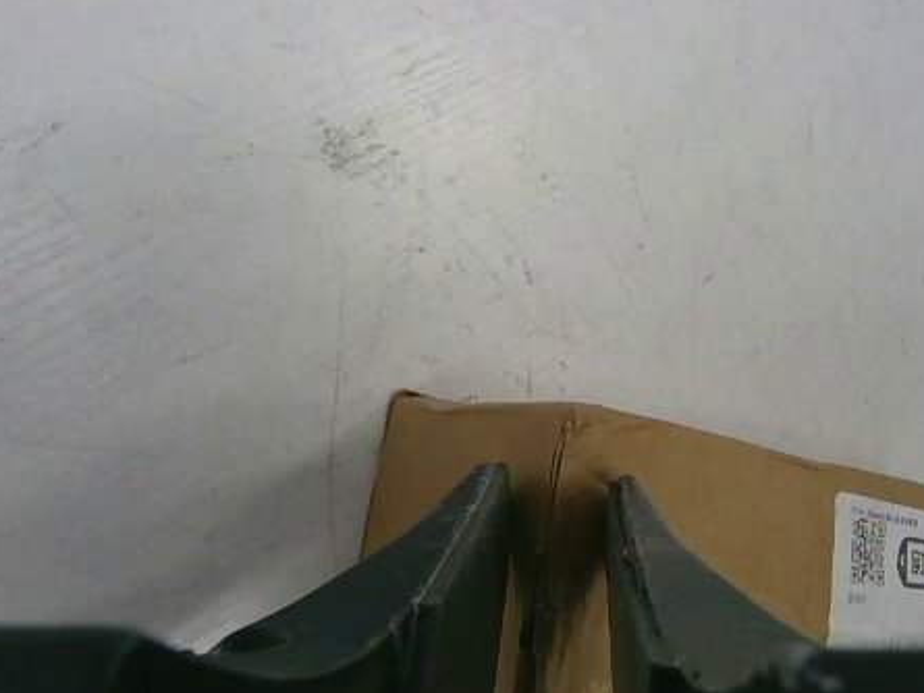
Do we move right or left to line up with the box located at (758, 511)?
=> right
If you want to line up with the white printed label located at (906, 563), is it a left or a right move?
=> right
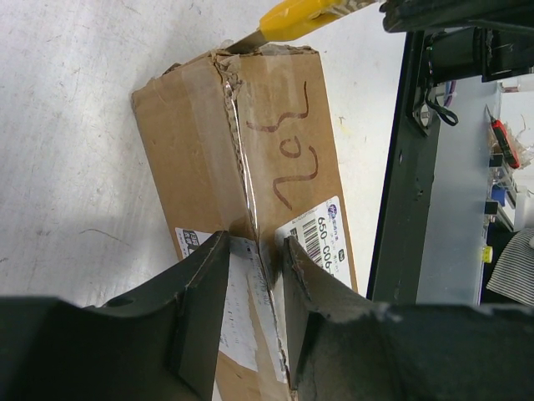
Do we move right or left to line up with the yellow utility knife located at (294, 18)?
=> right
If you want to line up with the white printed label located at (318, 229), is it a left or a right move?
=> right
